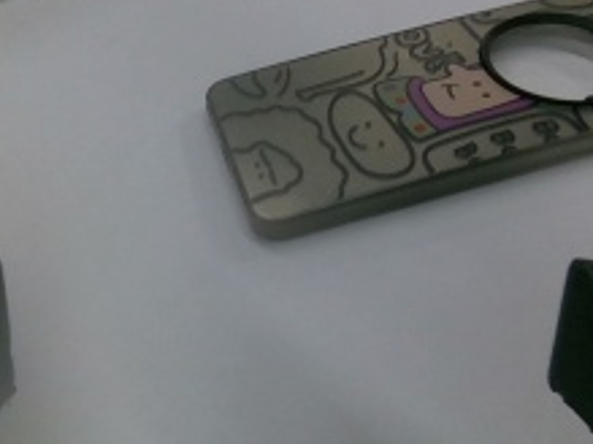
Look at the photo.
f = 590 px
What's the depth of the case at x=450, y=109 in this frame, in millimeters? 212 millimeters
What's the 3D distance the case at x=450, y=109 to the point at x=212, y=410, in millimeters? 130 millimeters
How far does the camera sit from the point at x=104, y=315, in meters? 0.176 meters
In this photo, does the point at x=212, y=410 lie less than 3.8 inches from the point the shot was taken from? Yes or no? No
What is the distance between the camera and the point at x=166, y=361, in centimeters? 16.6 centimeters
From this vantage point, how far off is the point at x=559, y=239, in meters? 0.191 meters
